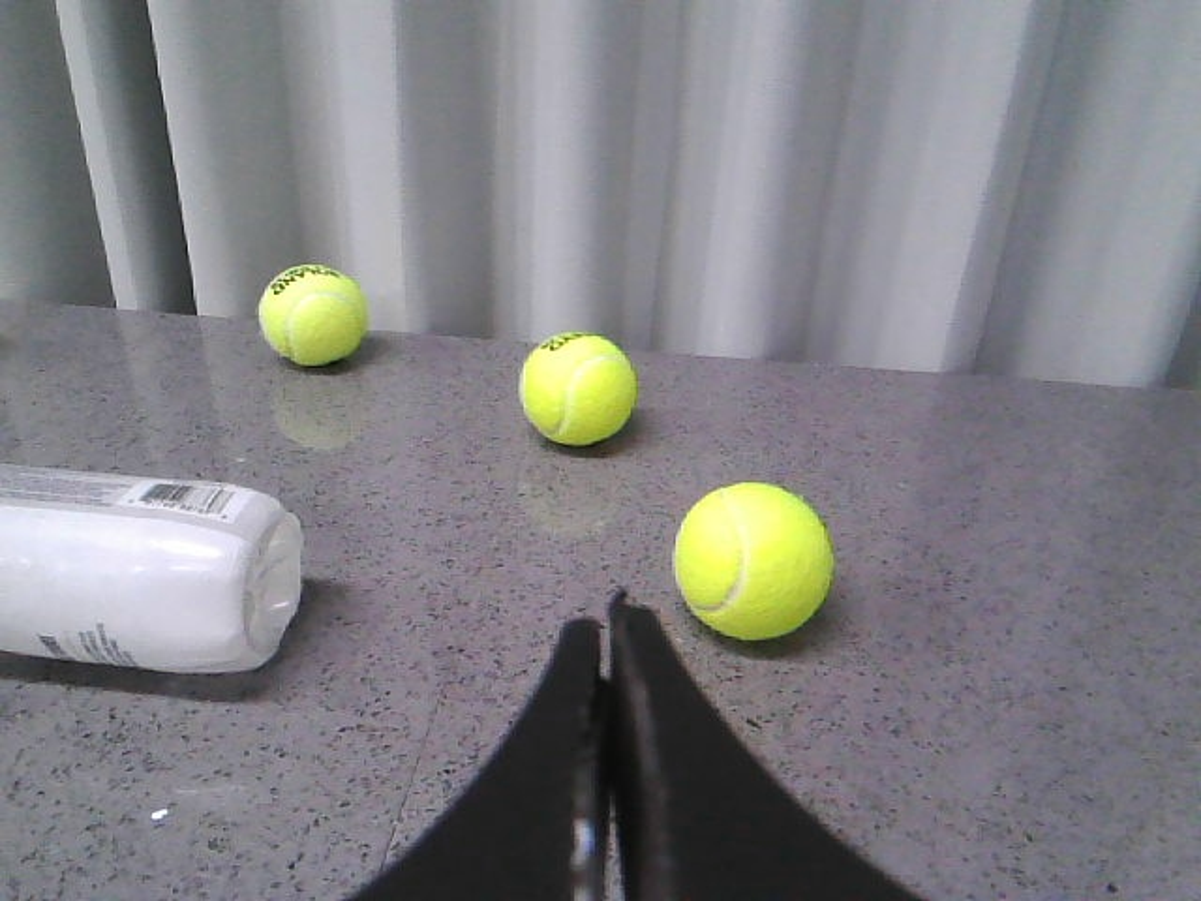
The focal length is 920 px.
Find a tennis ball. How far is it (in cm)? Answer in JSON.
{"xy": [753, 545], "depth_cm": 36.9}
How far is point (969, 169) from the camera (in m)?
0.61
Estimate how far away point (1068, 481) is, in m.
0.54
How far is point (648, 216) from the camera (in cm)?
66.1
